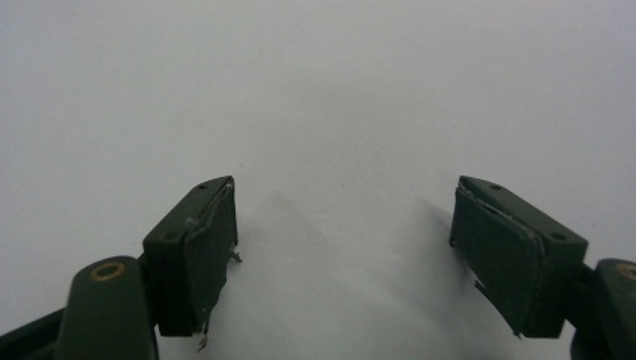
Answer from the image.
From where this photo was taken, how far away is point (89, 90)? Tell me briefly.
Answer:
I'd estimate 139 mm.
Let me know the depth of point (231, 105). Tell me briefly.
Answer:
Roughly 134 mm.
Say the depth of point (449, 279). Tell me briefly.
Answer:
About 100 mm from the camera.
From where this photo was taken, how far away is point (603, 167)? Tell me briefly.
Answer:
Close to 121 mm.
